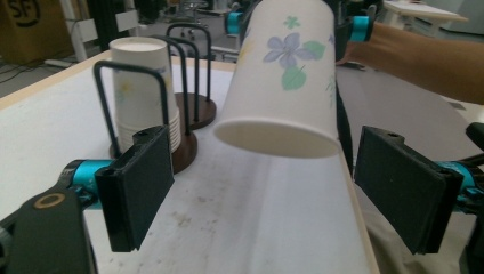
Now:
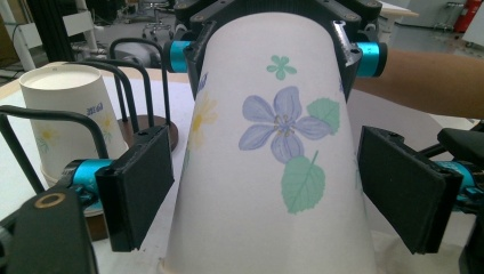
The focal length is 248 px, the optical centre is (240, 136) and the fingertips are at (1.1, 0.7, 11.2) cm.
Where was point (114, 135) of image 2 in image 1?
[172, 98]
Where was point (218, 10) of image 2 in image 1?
out of view
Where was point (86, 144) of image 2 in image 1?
[152, 98]
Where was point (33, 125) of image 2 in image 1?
[114, 80]
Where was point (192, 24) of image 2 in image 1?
[243, 2]
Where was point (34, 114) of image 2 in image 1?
[121, 67]
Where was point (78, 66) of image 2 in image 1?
[148, 39]
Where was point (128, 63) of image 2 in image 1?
[183, 42]
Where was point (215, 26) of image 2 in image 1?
[257, 2]
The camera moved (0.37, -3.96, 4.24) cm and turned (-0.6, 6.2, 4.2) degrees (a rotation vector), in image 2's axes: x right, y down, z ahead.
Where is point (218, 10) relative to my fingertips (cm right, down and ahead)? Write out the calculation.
In image 1: out of view, so can't triangulate
Estimated depth ≈ 12.2 cm
Right of the camera = (x − centre x) × depth ÷ focal length = (218 − 240) × 12.2 ÷ 248 = -1.1 cm
Down from the camera = (y − centre y) × depth ÷ focal length = (10 − 136) × 12.2 ÷ 248 = -6.2 cm
From the fingertips = (right, down, depth) − fingertips = (-1.1, -6.2, 12.2) − (1.1, 0.7, 11.2) = (-2.2, -6.9, 1.0) cm
Between the fingers? no
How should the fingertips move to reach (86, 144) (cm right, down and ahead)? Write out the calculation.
In image 1: (152, 98)
Lens distortion: small
Without the rotation = (152, 98) rotated by (0.6, -6.2, -4.2) degrees = (117, 101)
Shift in y = 101 − 144 = -43 px
Pixels from centre = 101 − 136 = -35 px
Depth = (focal length × move down − pixels from centre × move ahead) ÷ shift = (248 × (-3.96) − (-35) × 4.24) ÷ (-43) = (-982.08 − (-148.4)) ÷ (-43) = -833.68 ÷ (-43) = 19.4 cm
Right of the camera ≈ -12.2 cm
Down from the camera ≈ 0.6 cm
From the fingertips = (right, down, depth) − fingertips = (-12.2, 0.6, 19.4) − (1.1, 0.7, 11.2) = (-13.3, -0.1, 8.2) cm
Between the fingers? no
